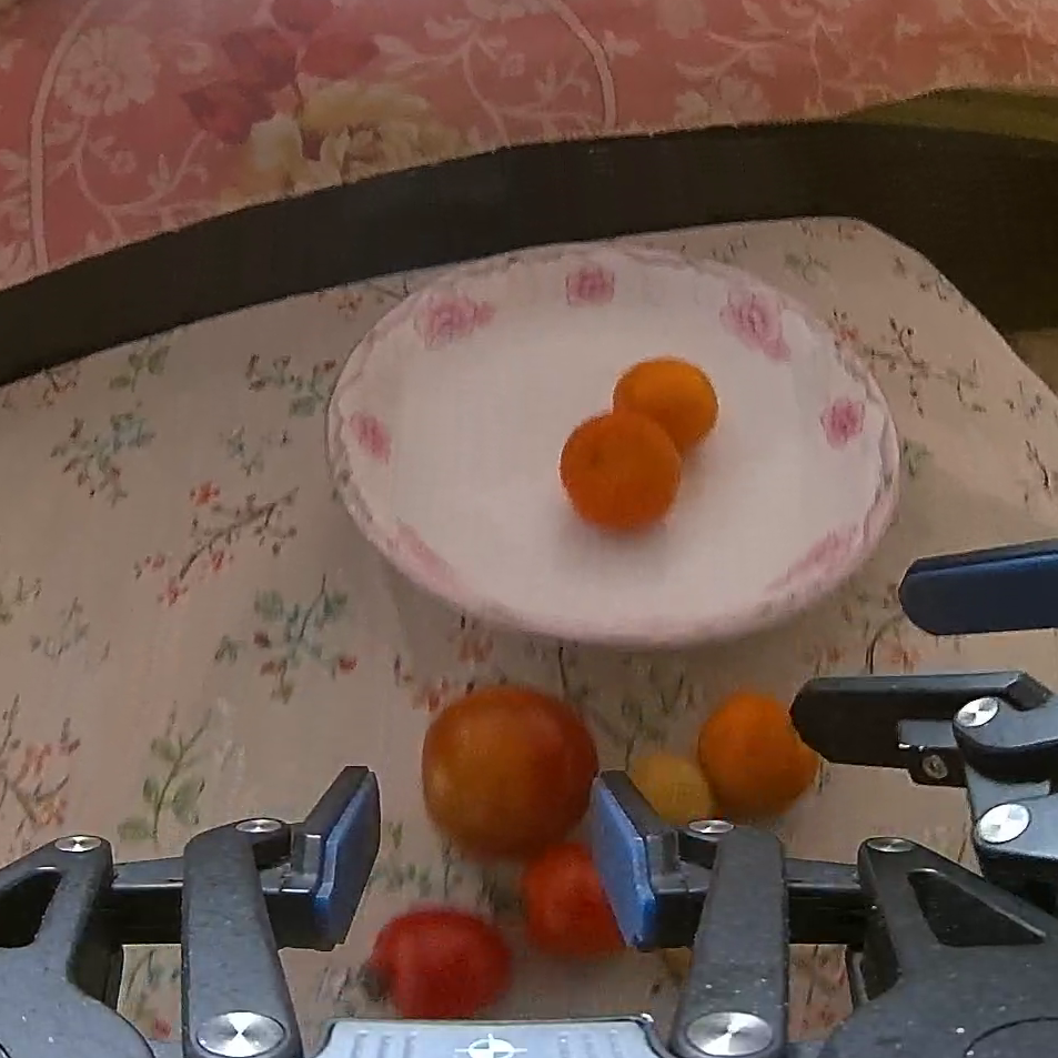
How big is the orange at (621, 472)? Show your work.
Real size ≈ 3.6 cm
Opposite edges: (594, 417), (648, 526)
Apparent size = √((648 - 594)² + (526 - 417)²) = 122 px
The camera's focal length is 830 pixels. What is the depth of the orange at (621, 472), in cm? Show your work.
Depth = focal length × real size / apparent size = 830 × 3.6 / 122 = 24.5 cm
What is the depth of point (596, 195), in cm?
34.6
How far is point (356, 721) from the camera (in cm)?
23.2
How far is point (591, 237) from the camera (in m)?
0.36
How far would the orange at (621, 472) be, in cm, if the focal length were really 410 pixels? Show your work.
Depth = focal length × real size / apparent size = 410 × 3.6 / 122 = 12.1 cm
